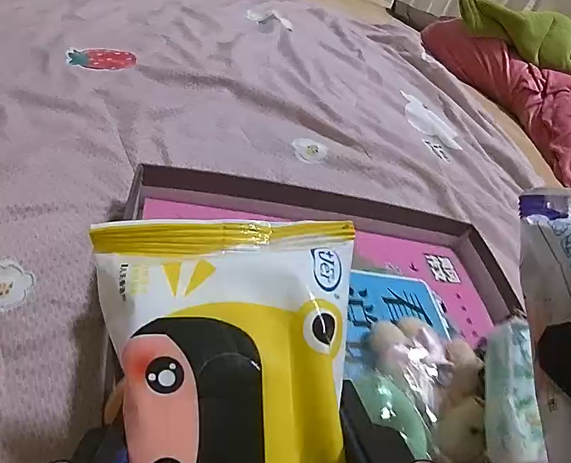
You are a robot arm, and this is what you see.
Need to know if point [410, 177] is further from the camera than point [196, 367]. yes
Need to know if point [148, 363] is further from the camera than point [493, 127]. no
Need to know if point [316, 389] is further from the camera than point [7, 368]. no
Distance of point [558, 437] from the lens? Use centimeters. About 10.4cm.
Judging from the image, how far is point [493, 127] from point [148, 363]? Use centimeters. Around 76.6cm, point to point.
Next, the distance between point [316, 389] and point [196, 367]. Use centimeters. Looks like 2.9cm.
